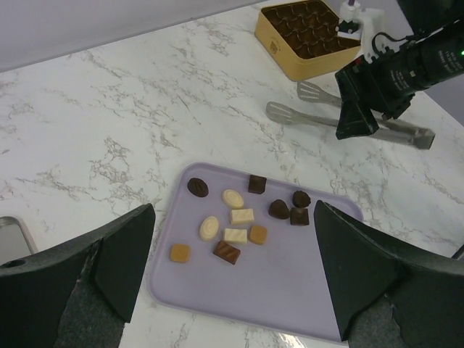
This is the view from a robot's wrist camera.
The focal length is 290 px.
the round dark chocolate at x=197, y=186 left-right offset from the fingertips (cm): 5.9 left
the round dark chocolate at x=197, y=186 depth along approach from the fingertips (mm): 189
